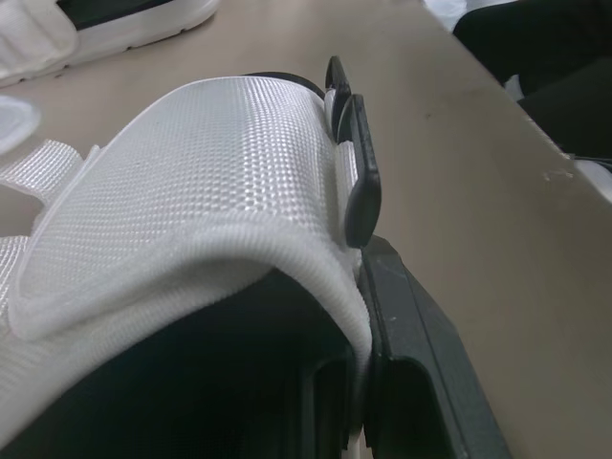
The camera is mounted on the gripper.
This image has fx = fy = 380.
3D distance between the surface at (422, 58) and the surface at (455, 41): 3.1 cm
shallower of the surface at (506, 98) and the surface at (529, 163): the surface at (529, 163)
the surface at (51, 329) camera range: 6.2 cm
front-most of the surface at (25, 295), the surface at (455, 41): the surface at (25, 295)
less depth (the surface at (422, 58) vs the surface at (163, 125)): the surface at (163, 125)
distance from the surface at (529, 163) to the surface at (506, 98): 5.2 cm
